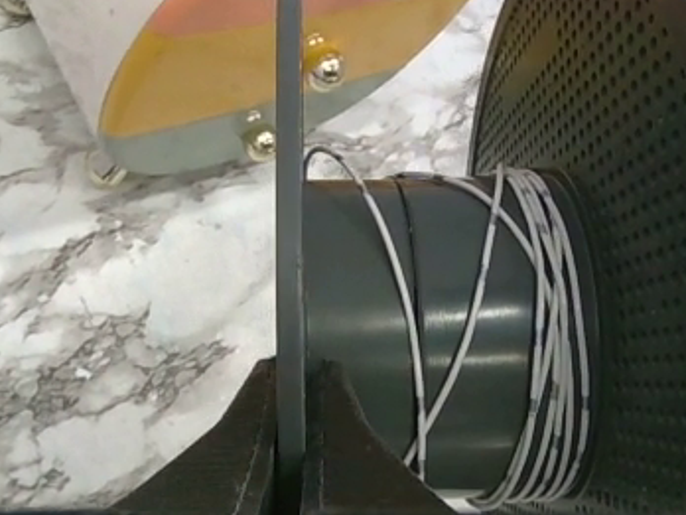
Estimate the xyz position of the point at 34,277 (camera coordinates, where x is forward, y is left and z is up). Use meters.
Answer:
(0.430, 0.173, -0.011)

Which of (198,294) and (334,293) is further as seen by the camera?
(198,294)

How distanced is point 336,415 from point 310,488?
0.027 metres

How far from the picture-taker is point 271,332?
0.494m

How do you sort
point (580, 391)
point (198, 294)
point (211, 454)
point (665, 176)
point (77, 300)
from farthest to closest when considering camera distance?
point (198, 294), point (77, 300), point (580, 391), point (665, 176), point (211, 454)

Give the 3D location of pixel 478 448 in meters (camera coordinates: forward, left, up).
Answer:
(0.160, -0.028, -0.040)

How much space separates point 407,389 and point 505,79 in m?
0.108

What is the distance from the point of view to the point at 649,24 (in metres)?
0.138

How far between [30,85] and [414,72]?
1.035ft

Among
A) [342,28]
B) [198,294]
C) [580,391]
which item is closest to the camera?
[580,391]

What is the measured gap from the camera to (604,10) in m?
0.157

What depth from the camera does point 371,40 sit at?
16.75 inches

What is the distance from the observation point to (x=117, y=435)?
42.1 centimetres

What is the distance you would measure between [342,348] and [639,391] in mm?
56

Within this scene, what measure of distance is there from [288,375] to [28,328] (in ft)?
1.169

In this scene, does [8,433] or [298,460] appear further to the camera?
[8,433]

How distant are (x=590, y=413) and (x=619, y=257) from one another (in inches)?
1.30

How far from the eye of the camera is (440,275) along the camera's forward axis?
6.38 inches

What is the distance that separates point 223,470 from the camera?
0.294ft

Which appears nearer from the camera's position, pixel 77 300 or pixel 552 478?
pixel 552 478

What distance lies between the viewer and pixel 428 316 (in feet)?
0.521

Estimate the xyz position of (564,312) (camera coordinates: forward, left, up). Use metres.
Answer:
(0.158, -0.045, -0.011)

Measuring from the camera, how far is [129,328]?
447 millimetres
